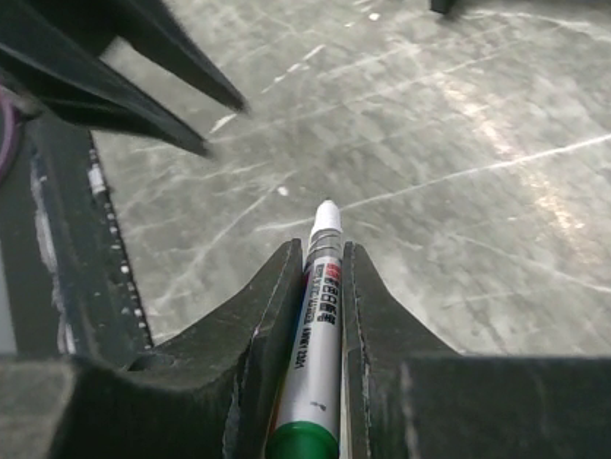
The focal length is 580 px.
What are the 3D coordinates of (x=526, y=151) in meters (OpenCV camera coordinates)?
(0.128, -0.045, 0.322)

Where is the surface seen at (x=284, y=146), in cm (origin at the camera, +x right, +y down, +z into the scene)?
(-1.5, -5.9, 40.8)

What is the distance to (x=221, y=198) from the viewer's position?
0.422 m

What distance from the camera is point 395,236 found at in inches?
13.66

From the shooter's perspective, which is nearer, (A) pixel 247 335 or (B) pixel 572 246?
(A) pixel 247 335

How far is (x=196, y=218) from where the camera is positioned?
427 millimetres

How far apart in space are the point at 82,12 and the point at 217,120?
19.0cm

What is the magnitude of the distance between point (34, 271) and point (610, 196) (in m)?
0.435

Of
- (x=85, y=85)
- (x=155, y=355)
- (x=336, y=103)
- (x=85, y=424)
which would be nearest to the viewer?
(x=85, y=424)

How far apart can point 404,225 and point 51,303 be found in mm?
293

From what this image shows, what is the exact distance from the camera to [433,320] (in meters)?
0.322

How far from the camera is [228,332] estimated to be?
0.092 metres

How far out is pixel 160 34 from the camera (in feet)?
0.800

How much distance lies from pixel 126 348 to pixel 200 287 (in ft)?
0.233

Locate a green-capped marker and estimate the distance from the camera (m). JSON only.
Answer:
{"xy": [320, 329], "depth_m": 0.112}

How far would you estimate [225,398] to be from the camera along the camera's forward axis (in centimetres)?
6.4

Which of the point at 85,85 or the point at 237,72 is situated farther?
the point at 237,72

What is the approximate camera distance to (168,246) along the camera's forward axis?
0.432m
